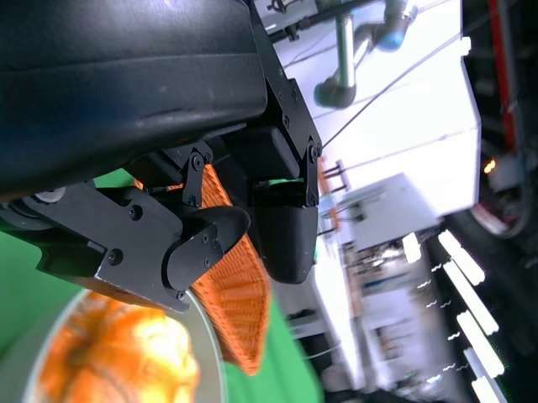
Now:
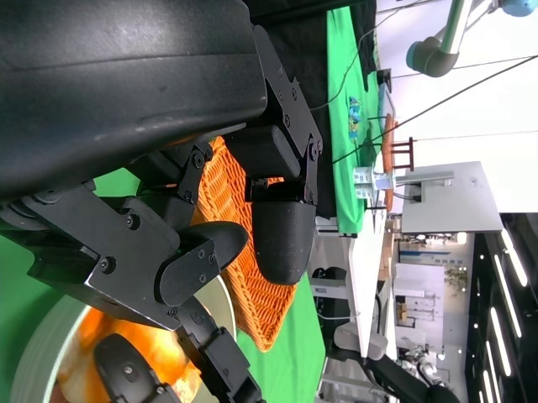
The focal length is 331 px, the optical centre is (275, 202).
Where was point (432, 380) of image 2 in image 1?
[429, 399]
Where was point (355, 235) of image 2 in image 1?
[314, 262]
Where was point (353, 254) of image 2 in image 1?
[317, 282]
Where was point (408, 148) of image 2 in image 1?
[338, 171]
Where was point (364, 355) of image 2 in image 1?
[356, 387]
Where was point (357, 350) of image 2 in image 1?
[349, 387]
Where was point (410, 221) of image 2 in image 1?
[361, 238]
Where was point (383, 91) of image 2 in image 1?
hidden
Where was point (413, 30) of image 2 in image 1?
[313, 75]
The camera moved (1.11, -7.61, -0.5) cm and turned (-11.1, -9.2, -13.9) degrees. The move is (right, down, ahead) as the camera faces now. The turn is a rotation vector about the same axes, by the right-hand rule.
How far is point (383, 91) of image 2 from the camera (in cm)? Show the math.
In image 1: hidden, so can't triangulate
Depth by eye ≈ 167.2 cm
